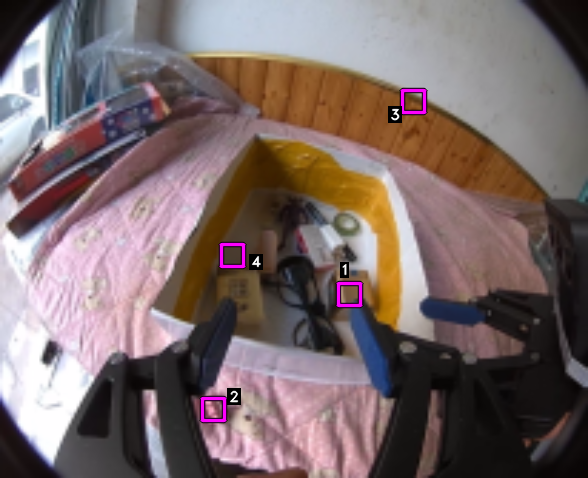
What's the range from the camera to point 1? about 10.2 in
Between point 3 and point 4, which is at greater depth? point 3
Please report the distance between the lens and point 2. about 7.0 in
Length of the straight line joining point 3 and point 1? about 24.9 in
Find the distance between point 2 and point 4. about 8.2 in
